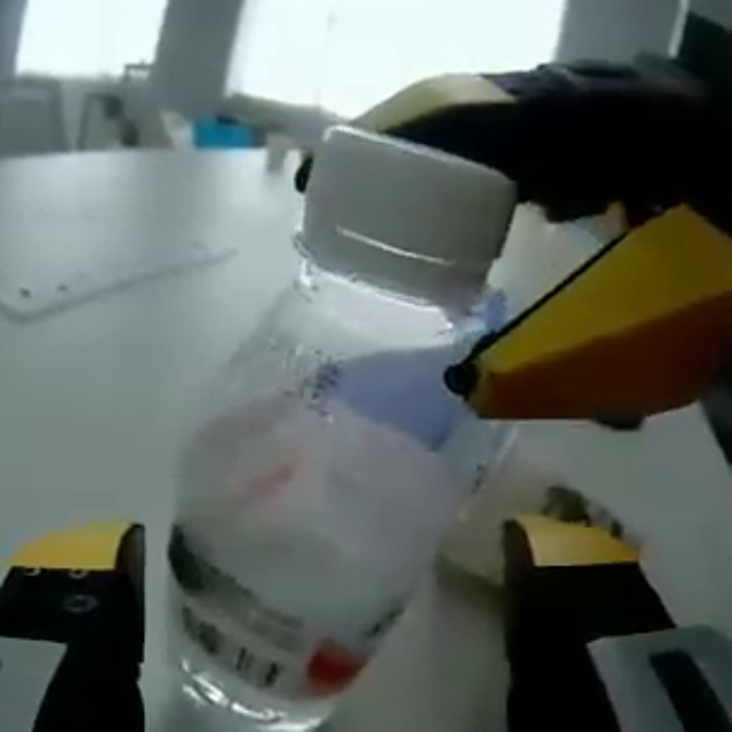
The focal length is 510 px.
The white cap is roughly 2 cm across.
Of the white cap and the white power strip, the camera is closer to the white cap.
